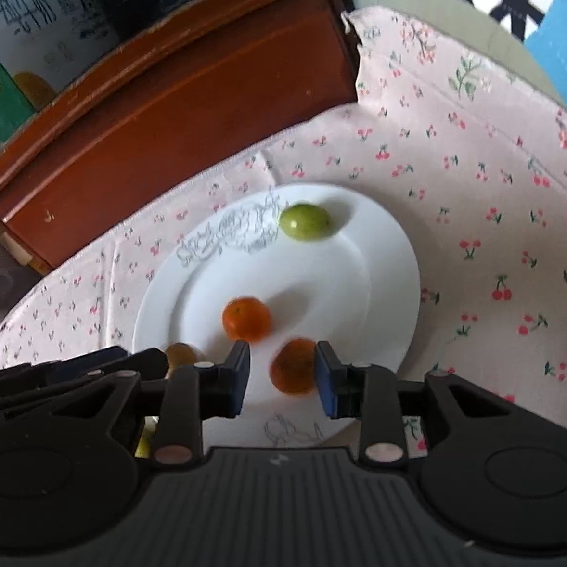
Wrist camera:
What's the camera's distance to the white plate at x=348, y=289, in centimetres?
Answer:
About 21.9 centimetres from the camera.
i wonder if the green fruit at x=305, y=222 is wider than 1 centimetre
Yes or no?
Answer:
yes
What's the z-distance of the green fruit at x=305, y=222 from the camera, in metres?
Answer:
0.239 metres.
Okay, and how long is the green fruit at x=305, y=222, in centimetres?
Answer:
Probably 3.6 centimetres.
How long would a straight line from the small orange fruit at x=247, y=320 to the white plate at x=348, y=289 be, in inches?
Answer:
Just about 2.6 inches.
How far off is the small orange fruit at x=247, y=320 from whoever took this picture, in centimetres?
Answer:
Roughly 21.1 centimetres from the viewpoint.
